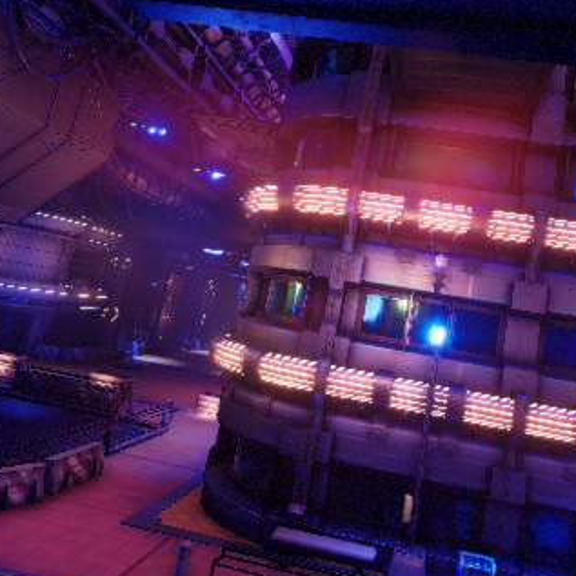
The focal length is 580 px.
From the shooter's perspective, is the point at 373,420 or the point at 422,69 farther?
the point at 373,420

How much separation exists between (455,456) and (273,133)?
14.0 meters

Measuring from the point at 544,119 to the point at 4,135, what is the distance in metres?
18.2

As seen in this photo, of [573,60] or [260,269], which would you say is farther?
[260,269]

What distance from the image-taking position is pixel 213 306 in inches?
2624

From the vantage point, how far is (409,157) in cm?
1682

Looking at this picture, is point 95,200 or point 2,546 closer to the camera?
point 2,546

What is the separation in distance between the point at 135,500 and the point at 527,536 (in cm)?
1077

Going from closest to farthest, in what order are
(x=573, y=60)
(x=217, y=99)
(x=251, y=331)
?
(x=573, y=60) → (x=251, y=331) → (x=217, y=99)

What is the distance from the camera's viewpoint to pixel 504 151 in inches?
630

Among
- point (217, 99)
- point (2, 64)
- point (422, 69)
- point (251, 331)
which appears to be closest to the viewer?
point (422, 69)

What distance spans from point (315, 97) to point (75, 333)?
34.1 meters

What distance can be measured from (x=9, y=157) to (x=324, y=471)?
52.8ft

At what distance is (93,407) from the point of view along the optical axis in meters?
29.0

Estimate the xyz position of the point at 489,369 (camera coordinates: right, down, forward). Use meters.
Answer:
(5.37, 2.06, 15.30)

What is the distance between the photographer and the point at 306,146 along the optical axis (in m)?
18.5

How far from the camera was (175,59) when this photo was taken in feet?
77.9

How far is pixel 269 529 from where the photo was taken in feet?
53.2

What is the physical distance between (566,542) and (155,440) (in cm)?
1567

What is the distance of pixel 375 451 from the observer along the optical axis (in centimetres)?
1591

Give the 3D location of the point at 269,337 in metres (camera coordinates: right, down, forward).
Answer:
(-0.40, 1.24, 17.15)

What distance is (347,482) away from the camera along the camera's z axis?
16735 millimetres

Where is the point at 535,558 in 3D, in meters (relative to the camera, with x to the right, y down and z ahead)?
(6.34, 6.69, 15.33)
